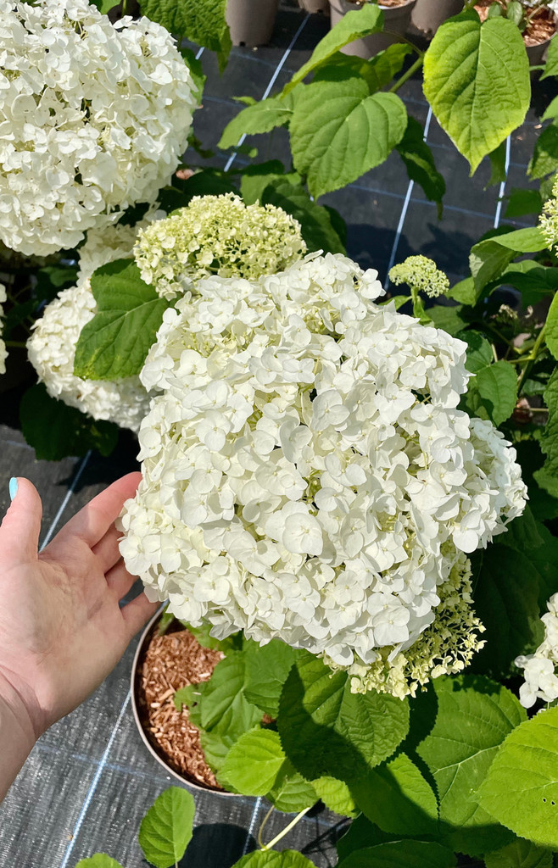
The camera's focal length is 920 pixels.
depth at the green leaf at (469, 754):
682mm
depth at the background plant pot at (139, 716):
908mm
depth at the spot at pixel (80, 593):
698mm
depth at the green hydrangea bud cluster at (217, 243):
627mm
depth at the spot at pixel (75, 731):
939mm
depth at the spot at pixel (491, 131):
646mm
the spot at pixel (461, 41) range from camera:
651mm
